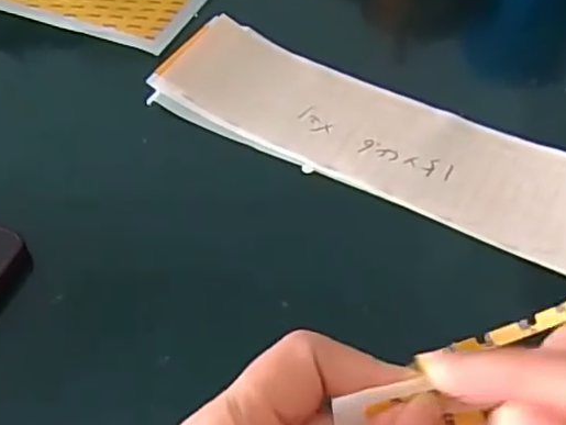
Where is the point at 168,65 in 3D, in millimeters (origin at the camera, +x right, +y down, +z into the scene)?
(-76, -97, 440)

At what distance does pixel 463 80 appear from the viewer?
62.8 cm

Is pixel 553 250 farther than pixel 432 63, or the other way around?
pixel 432 63

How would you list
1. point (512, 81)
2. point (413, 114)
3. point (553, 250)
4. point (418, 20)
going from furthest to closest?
point (512, 81) → point (418, 20) → point (413, 114) → point (553, 250)

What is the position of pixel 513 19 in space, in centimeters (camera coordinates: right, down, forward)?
(18.6, -15.7, 57.6)

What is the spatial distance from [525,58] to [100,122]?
383 mm

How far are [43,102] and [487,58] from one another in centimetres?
38.3

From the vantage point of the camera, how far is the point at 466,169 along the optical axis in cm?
39.9

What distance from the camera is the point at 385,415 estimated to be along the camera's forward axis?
0.636 feet

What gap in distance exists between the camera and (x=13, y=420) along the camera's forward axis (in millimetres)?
297

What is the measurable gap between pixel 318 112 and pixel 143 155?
112mm

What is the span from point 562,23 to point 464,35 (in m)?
0.075

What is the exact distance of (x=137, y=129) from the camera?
41.8 centimetres

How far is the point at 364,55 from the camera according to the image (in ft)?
2.163

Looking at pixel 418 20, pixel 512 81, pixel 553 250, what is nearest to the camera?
pixel 553 250

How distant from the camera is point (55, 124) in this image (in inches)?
16.58

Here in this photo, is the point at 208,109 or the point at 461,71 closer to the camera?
the point at 208,109

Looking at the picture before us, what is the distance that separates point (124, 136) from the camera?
1.358 ft

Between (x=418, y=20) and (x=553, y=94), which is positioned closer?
(x=418, y=20)

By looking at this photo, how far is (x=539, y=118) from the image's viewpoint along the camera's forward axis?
0.655m

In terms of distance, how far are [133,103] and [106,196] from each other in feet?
0.255

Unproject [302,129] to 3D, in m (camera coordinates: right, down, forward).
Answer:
(0.011, -0.051, 0.416)

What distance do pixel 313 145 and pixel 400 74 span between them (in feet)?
0.792
